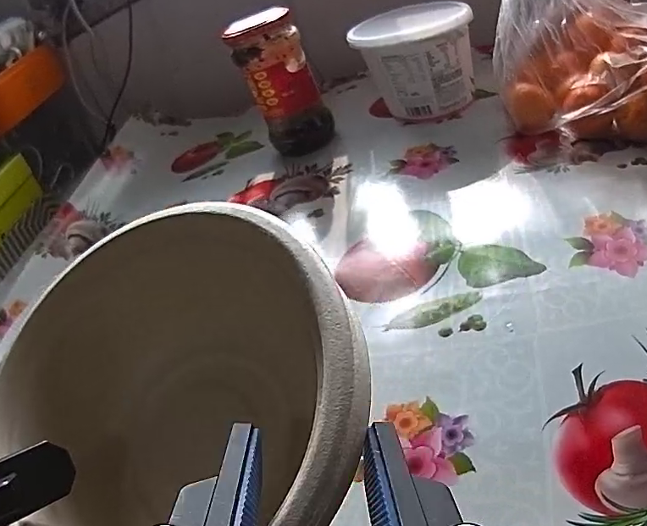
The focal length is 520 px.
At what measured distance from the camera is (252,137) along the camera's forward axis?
1.937 ft

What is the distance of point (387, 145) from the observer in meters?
0.454

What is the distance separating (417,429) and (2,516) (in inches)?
7.07

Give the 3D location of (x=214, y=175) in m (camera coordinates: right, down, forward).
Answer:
(-0.114, -0.093, 0.538)

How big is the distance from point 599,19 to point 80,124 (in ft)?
2.482

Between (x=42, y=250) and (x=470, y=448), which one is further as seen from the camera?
(x=42, y=250)

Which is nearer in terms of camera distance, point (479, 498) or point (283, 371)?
point (283, 371)

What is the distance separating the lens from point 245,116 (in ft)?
2.174

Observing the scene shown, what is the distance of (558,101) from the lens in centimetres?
36.2

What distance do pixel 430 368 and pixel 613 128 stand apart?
0.782 feet

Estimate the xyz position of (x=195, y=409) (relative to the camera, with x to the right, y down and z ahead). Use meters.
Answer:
(-0.046, 0.052, 0.177)

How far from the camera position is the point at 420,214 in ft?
1.174

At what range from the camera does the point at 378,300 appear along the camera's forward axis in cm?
30.8

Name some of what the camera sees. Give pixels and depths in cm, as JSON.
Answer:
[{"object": "bowls", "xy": [156, 355], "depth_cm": 18.3}]

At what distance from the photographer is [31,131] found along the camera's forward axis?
678mm

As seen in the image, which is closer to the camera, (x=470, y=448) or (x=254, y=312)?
(x=254, y=312)

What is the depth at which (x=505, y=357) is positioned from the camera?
0.245 meters

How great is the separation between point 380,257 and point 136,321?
191 millimetres
